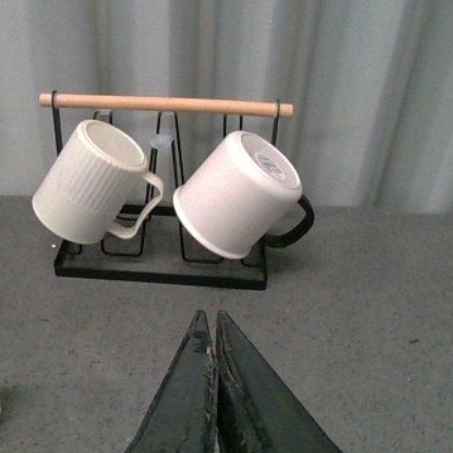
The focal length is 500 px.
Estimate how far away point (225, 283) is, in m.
0.518
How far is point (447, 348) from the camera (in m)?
0.451
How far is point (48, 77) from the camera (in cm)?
58.2
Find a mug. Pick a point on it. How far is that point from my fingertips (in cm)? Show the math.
Where the fingertips would meet: pixel (196, 323), depth ~ 10.0 cm
Mug: pixel (247, 184), depth ~ 42.8 cm
Ahead = object depth - fingertip depth = 42.8 - 10.0 = 32.8 cm
Right of the fingertips ~ 6.9 cm
Down from the fingertips ~ -4.4 cm
Straight-line distance = sqrt(ahead**2 + right**2 + down**2) = sqrt(32.8**2 + 6.9**2 + (-4.4)**2) = 33.8 cm
